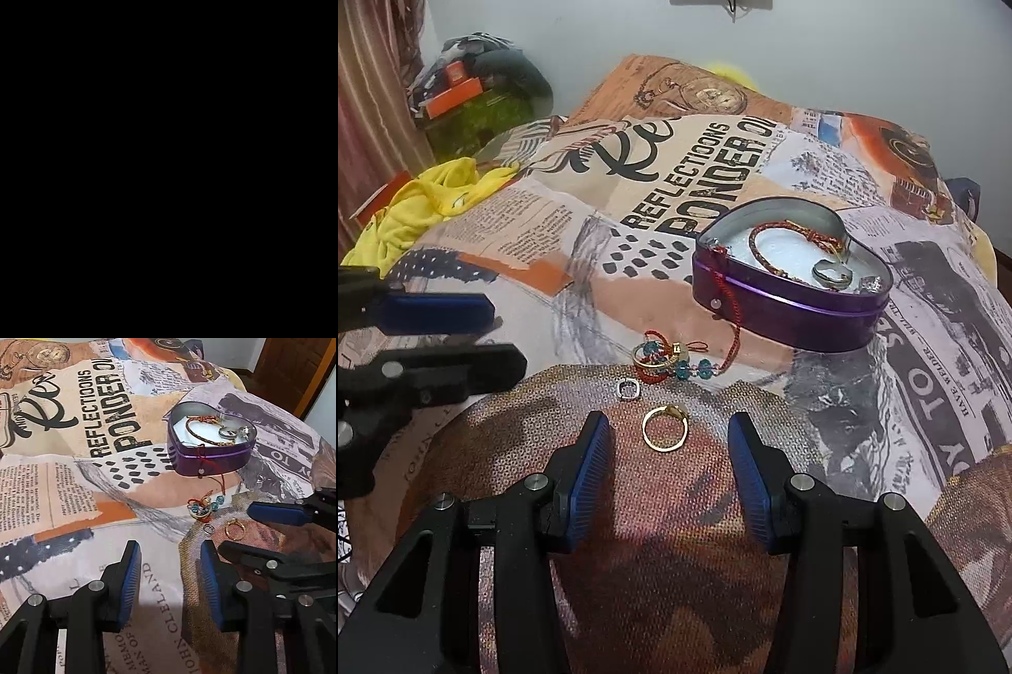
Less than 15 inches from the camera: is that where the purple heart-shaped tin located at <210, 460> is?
Yep.
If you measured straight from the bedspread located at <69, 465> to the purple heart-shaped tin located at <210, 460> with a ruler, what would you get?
5.3 inches.
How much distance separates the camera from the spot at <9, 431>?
7.3 inches.
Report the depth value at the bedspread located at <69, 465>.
7.1 inches.
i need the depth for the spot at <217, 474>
8.1 inches.
